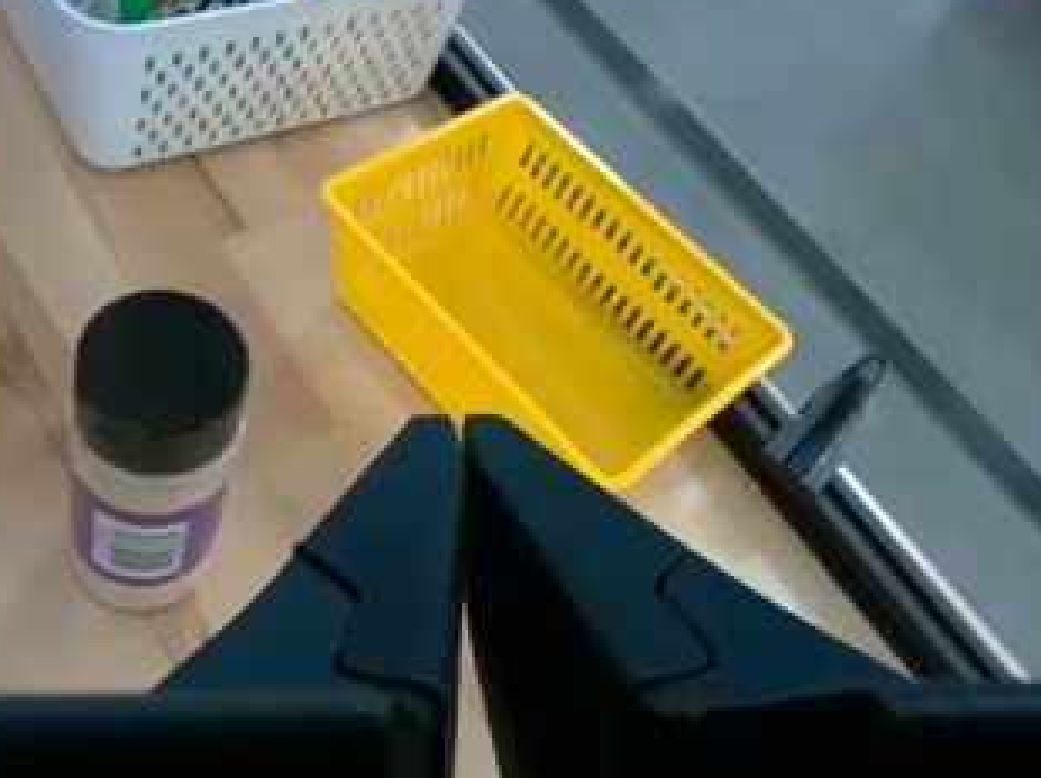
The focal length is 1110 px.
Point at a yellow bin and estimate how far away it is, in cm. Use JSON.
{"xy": [567, 325], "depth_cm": 45.5}
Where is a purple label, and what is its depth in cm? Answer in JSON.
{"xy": [139, 547], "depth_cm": 31.8}
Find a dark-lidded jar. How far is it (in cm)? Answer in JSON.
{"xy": [163, 355], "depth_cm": 28.1}
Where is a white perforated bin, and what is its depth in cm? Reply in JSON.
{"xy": [186, 85], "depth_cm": 42.5}
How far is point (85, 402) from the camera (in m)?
0.271
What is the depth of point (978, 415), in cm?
163.5
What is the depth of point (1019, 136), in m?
2.110
